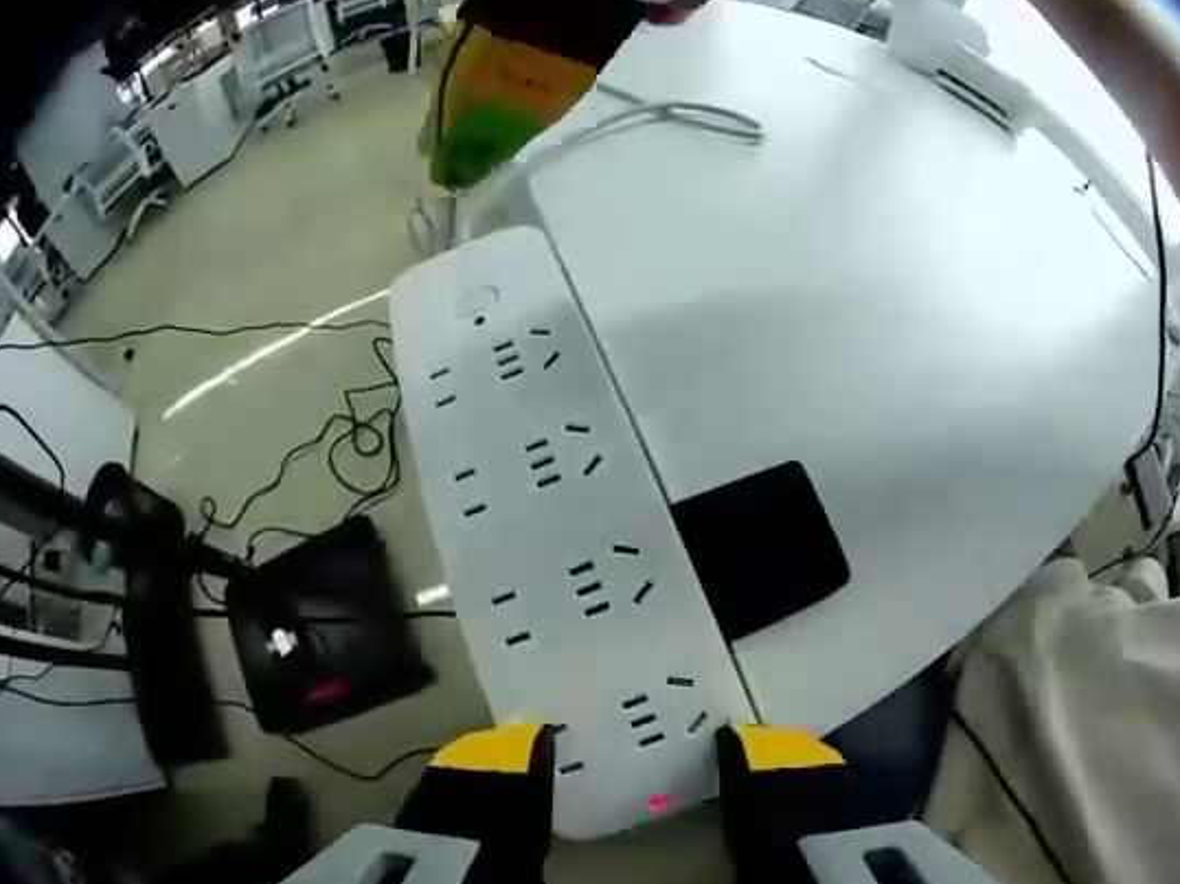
the white power strip located at x=584, y=613 span across = 7.1 cm
the white power strip located at x=584, y=613 distance from lens = 13.1 cm
